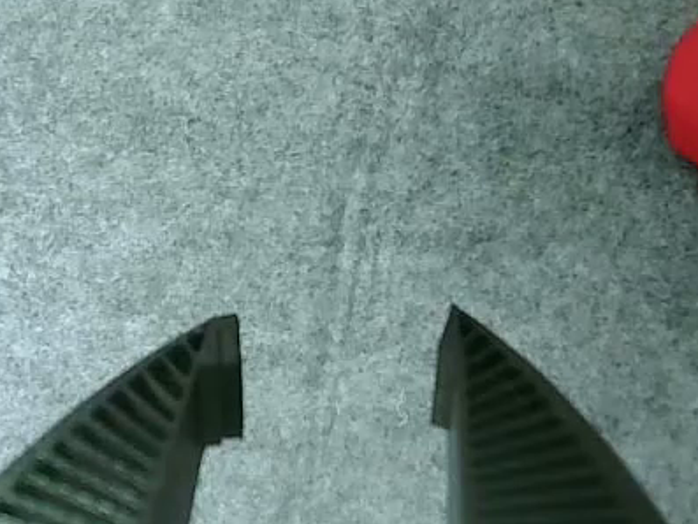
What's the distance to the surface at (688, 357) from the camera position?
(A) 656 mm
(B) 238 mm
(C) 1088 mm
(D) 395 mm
B
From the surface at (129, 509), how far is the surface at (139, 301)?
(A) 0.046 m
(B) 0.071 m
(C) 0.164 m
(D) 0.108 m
C
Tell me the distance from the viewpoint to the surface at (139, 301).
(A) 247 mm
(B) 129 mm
A
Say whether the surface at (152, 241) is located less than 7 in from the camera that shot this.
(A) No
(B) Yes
A
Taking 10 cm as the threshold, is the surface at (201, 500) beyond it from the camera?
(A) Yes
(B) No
A
